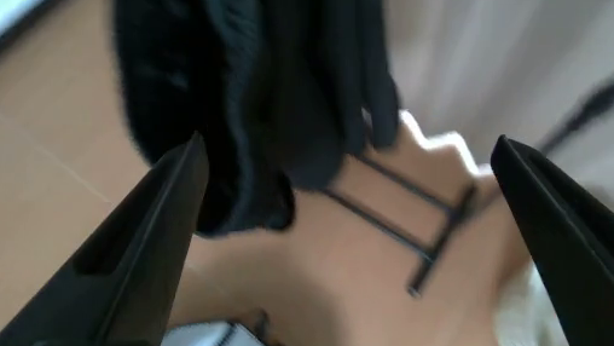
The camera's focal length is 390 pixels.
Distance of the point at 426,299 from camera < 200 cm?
yes
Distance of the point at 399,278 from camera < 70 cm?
no
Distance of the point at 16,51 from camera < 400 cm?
yes
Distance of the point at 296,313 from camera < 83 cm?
no
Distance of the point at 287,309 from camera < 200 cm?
yes
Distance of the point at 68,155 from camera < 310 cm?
yes
